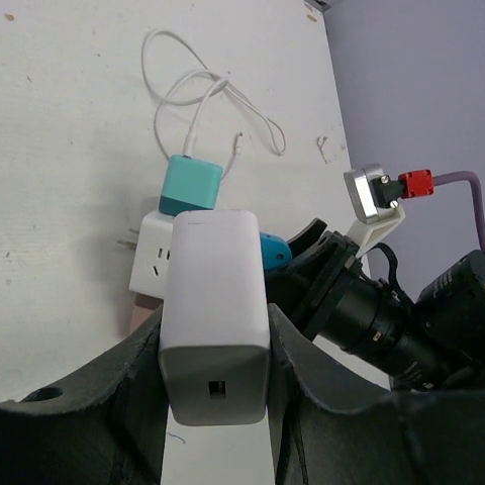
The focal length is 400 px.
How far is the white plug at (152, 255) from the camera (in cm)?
31.2
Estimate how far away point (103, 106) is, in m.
0.343
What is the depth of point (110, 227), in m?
0.330
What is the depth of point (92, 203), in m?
0.322
